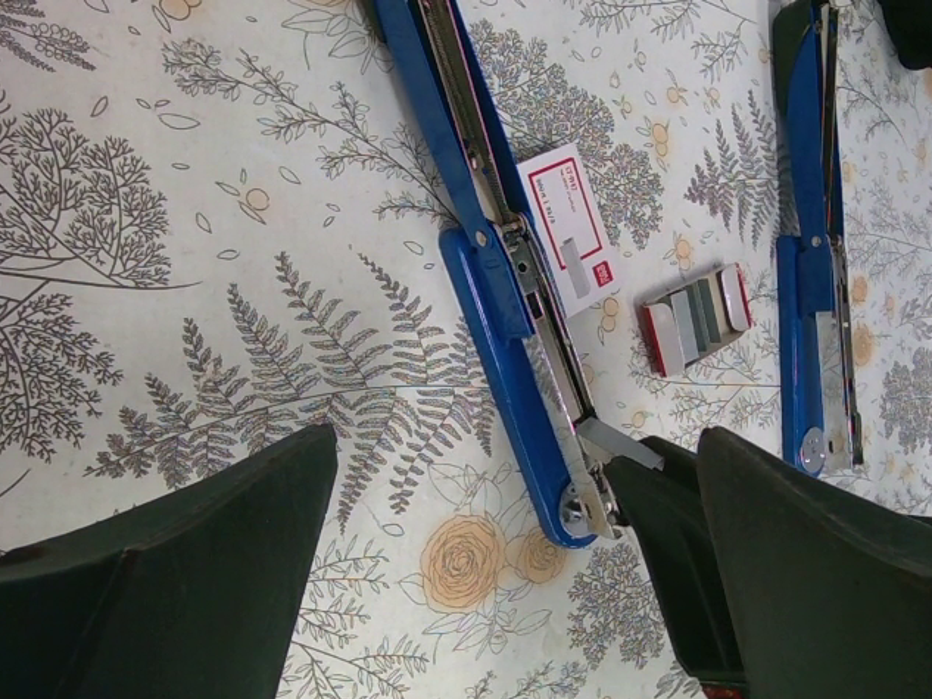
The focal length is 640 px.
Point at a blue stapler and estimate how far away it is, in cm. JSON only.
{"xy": [820, 434], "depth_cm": 38.3}
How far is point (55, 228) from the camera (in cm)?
18.0
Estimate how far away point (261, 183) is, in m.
0.212
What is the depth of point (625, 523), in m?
0.266
